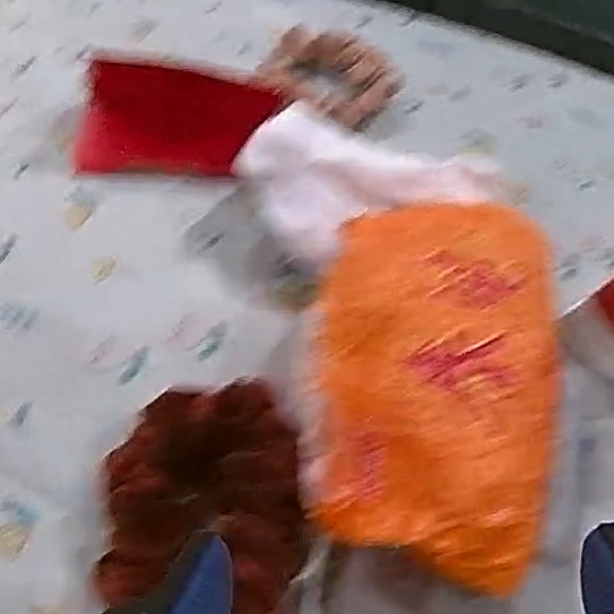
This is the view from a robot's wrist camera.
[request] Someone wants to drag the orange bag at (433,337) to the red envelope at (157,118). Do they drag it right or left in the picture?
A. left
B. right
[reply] A
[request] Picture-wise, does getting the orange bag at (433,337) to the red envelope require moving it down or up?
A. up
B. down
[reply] A
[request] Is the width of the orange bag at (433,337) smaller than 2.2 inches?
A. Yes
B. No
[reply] B
